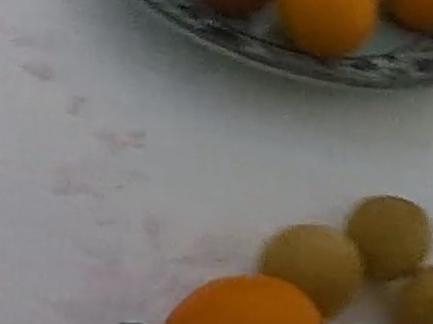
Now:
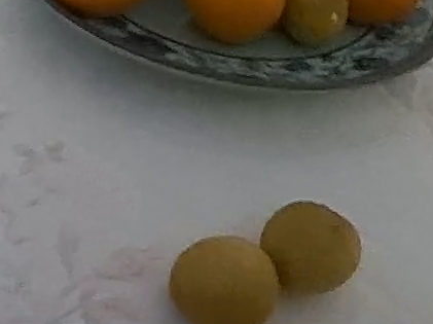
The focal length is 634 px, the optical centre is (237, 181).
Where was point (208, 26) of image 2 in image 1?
[282, 21]
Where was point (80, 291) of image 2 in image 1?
[168, 275]
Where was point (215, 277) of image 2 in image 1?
[302, 262]
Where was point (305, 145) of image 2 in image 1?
[371, 140]
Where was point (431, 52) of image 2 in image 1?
out of view
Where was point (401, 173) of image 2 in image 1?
out of view
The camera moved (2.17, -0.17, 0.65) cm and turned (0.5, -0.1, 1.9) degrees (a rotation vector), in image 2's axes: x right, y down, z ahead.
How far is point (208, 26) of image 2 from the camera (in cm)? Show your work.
Match in image 1: (282, 21)
Lens distortion: small
Without the rotation = (282, 21) rotated by (-0.5, 0.1, -1.9) degrees = (278, 25)
Disparity in x = 278 − 208 = 70 px
Pixels from centre = 278 − 237 = 41 px
Depth = (focal length × move right − pixels from centre × move ahead) / disparity = (634 × 2.17 − 41 × 0.65) / 70 = (1375.78 − 26.65) / 70 = 1349.13 / 70 = 19.3 cm
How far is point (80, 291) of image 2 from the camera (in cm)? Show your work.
Match in image 1: (168, 275)
Lens distortion: too large to triangulate
Depth by eye ≈ 14.9 cm
